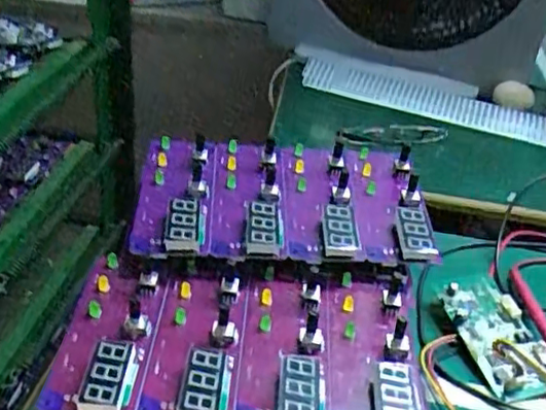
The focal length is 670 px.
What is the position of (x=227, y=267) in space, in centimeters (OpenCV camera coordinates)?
(-2.7, 3.7, 40.3)

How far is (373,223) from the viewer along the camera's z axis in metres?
0.442

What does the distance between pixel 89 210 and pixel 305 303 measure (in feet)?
2.241

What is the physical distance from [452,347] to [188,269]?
200 mm

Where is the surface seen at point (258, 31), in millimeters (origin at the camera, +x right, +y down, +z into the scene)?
(-24, -287, 1112)

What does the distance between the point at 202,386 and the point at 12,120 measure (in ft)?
2.048

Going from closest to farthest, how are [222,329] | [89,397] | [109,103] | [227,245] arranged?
[89,397] < [222,329] < [227,245] < [109,103]

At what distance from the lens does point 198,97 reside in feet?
4.031

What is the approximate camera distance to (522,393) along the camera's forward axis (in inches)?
17.32

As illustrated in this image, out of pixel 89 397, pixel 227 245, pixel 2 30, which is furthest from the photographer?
pixel 2 30

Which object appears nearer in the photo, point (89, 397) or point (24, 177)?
point (89, 397)

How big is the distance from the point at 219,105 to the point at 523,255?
714 millimetres

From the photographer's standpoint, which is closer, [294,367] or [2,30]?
[294,367]

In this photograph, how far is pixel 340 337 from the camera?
375mm

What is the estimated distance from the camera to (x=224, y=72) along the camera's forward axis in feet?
3.780

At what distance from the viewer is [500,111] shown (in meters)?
0.906

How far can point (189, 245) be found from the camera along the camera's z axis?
0.399 metres

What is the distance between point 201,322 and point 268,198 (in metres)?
0.102

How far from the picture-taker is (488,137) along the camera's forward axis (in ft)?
2.819

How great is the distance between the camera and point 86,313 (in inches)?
14.78

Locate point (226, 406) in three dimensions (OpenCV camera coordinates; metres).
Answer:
(-0.023, 0.099, 0.329)

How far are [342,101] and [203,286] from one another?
569 mm

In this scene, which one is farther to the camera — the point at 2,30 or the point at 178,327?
the point at 2,30
